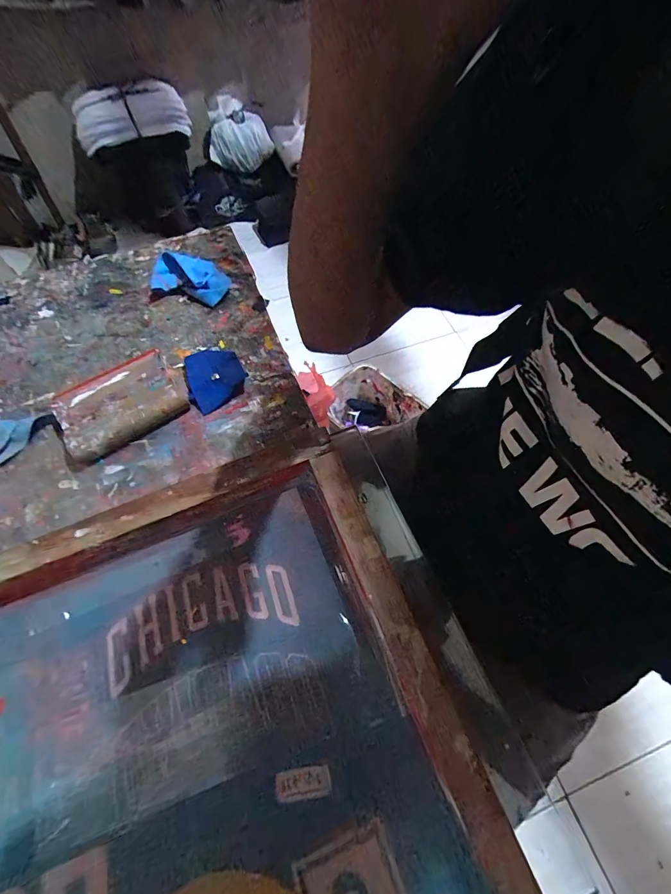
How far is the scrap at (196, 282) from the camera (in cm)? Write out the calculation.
Opposite edges: (151, 273), (231, 286)
Real size ≈ 11.3 cm
Apparent size = sqrt((231 - 151)^2 + (286 - 273)^2) = 81 px
Focal length ≈ 380 px
Depth = focal length * real size / apparent size = 380 * 11.3 / 81 = 53.0 cm
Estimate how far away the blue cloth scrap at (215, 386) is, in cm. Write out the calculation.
Opposite edges: (211, 348), (211, 413)
Real size ≈ 7.8 cm
Apparent size = 413 - 348 = 65 px
Depth = focal length * real size / apparent size = 380 * 7.8 / 65 = 45.6 cm
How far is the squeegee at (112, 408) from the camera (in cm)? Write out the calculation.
Opposite edges: (57, 431), (182, 371)
Real size ≈ 15.8 cm
Apparent size = sqrt((182 - 57)^2 + (431 - 371)^2) = 139 px
Depth = focal length * real size / apparent size = 380 * 15.8 / 139 = 43.2 cm
